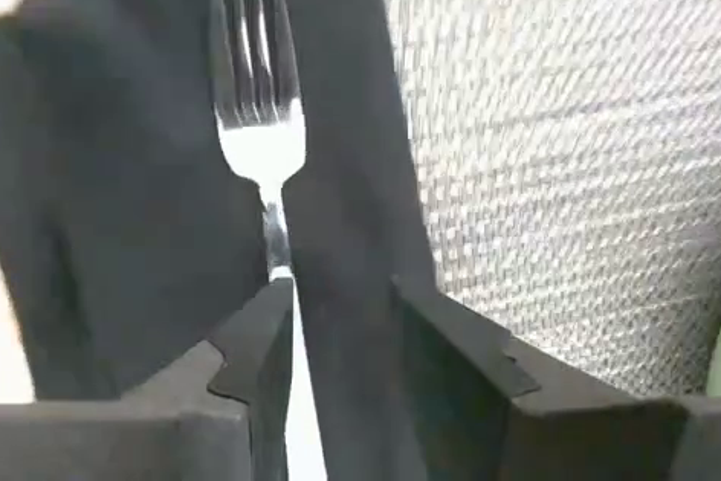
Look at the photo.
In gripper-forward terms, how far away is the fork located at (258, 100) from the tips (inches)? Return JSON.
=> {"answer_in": 2.0}
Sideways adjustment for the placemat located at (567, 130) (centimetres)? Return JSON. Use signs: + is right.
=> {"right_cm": 8.3}
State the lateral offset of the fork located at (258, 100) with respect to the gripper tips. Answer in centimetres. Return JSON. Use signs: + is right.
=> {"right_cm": -2.1}
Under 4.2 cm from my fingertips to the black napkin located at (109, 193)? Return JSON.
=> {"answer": false}
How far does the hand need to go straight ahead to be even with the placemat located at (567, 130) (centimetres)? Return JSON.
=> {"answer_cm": 7.2}
